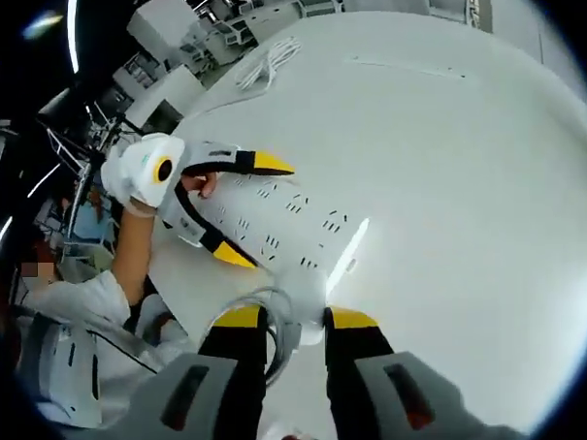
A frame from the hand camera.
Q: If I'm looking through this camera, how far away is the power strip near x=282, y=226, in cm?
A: 20.2cm
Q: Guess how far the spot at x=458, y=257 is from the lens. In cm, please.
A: 14.9cm
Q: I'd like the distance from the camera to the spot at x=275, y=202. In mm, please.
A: 220mm
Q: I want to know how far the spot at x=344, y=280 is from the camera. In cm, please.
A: 18.9cm
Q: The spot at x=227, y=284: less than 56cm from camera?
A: Yes
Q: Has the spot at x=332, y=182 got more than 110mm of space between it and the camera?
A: Yes
